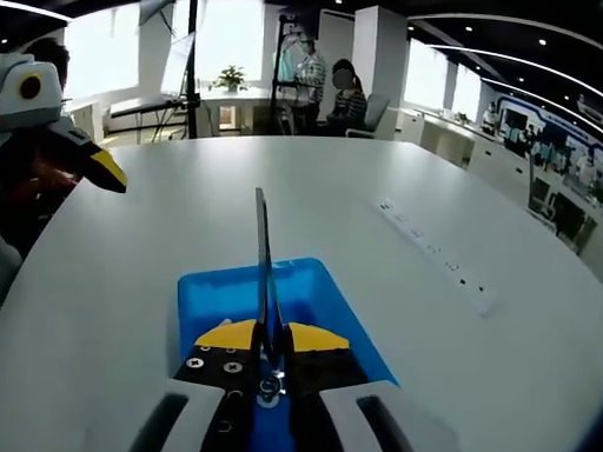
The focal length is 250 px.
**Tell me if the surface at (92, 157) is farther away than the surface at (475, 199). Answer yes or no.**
no

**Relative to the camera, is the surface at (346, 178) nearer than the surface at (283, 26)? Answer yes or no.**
yes

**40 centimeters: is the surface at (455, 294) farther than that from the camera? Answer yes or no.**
no

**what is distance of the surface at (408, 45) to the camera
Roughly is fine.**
roughly 372 centimeters

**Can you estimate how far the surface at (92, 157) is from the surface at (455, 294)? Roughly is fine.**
roughly 41 centimeters

